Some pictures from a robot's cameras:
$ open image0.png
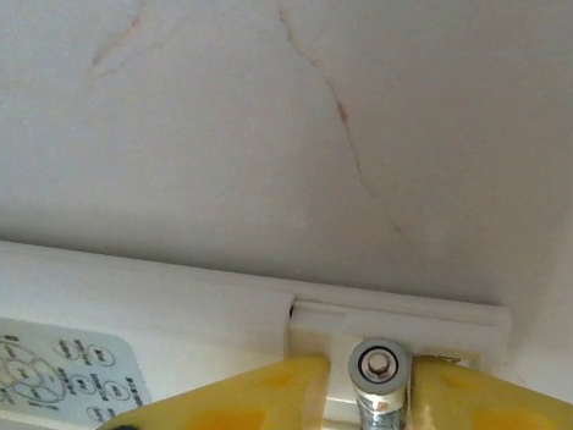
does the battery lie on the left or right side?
right
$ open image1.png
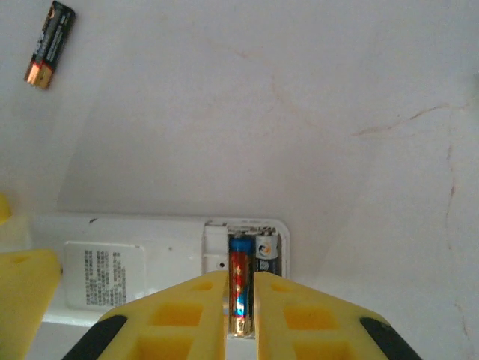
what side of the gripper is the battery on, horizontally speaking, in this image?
left
